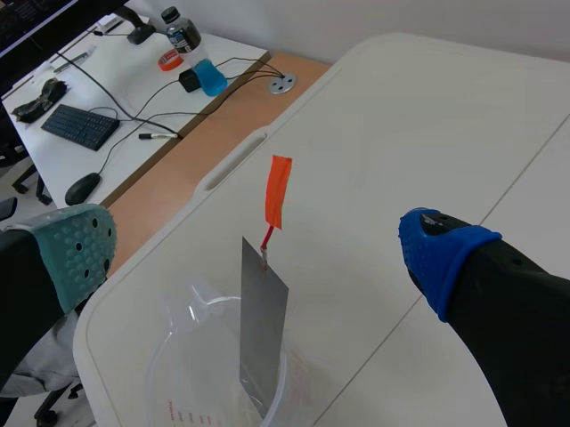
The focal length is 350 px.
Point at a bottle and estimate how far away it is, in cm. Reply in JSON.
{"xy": [183, 35], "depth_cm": 80.1}
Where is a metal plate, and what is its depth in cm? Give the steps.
Pixel: (280, 84)
Edge pixels: (268, 90), (296, 77)
Span in the image = sqrt((296 - 268)**2 + (90 - 77)**2) = 31 px
Actual span ~ 7.5 cm
Distance from the camera = focal length * actual span / span in the image = 350 * 7.5 / 31 = 84.7 cm
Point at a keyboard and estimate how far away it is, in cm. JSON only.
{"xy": [84, 128], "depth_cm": 107.4}
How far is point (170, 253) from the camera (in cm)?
38.5
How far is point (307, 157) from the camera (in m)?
0.39
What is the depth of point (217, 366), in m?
0.30
